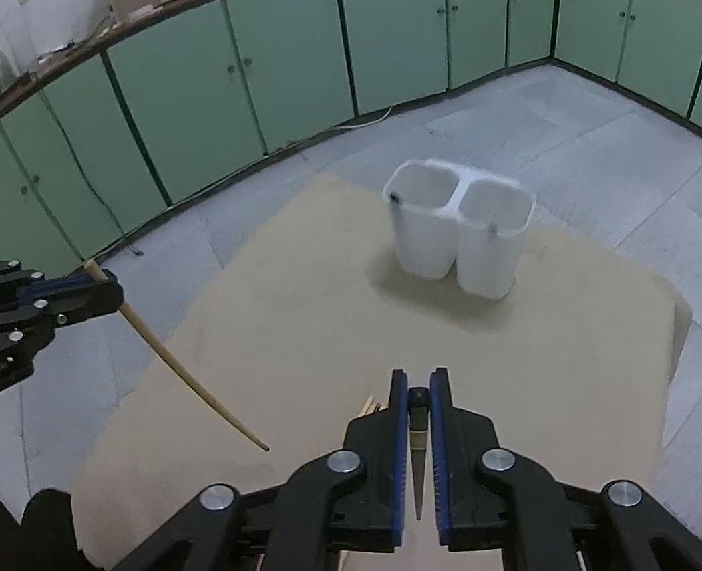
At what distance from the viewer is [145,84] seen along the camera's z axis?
116.6 cm

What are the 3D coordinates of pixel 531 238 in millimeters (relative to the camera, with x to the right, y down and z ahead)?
(239, -63, 507)

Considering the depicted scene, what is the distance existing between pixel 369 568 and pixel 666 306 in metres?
0.452

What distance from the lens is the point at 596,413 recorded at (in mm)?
347

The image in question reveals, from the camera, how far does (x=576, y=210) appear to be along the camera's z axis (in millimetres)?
1221

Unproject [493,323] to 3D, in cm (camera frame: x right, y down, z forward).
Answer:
(15.8, 4.4, 43.9)

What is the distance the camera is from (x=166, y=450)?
0.409 m

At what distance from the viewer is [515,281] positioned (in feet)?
1.534

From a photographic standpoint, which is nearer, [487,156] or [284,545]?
[284,545]

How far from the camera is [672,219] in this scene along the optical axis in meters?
1.117

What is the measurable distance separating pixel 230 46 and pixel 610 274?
1.384 m

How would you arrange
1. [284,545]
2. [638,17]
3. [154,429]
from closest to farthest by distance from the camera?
[284,545], [154,429], [638,17]

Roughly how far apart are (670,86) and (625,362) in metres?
1.981

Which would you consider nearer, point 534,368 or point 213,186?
point 534,368

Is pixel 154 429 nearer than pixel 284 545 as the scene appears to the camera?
No

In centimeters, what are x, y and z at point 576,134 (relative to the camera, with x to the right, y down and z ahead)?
(96.5, -67.0, 151.3)

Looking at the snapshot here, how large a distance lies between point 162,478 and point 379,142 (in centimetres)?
153.1

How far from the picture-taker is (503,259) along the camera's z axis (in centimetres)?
39.7

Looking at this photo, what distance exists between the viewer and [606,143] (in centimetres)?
144.7

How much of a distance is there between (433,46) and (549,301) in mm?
1597

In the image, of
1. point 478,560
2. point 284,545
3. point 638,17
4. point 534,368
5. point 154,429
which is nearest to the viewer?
point 284,545

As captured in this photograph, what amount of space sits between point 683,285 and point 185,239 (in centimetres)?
172.1

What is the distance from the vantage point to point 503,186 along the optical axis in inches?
15.75
